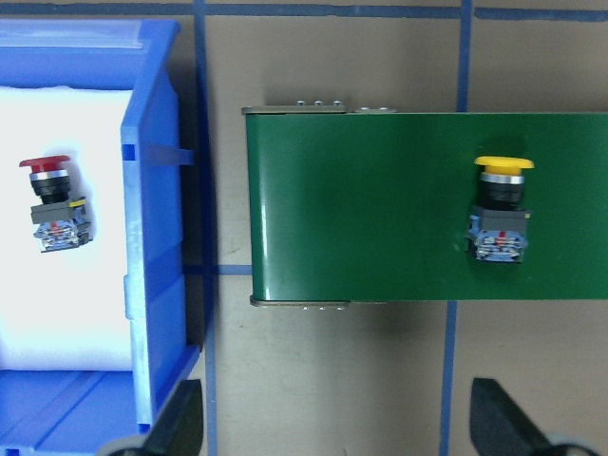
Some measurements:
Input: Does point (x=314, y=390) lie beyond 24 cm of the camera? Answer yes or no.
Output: yes
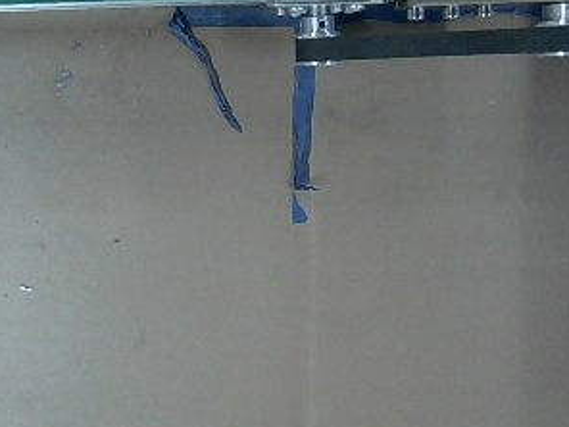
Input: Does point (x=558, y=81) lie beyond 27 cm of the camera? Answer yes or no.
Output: yes
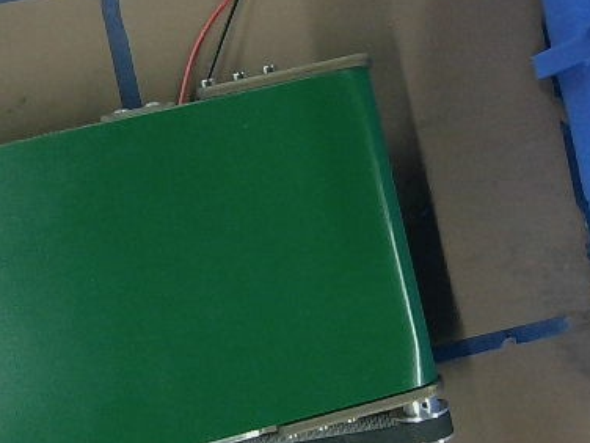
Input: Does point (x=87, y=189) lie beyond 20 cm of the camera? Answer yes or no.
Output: yes
